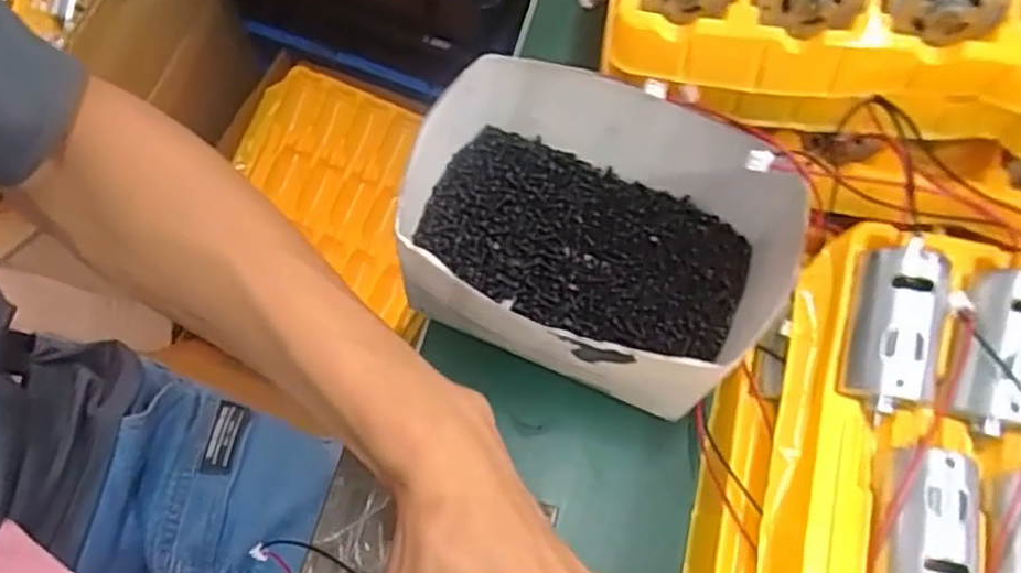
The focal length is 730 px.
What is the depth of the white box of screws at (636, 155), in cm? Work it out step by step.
Opposite edges: (412, 147), (786, 309)
Physical size ~ 17.5 cm
Size in pixels = sqrt((786 - 412)**2 + (309 - 147)**2) = 408 px
Distance = focal length * physical size / size in pixels = 730 * 17.5 / 408 = 31.3 cm
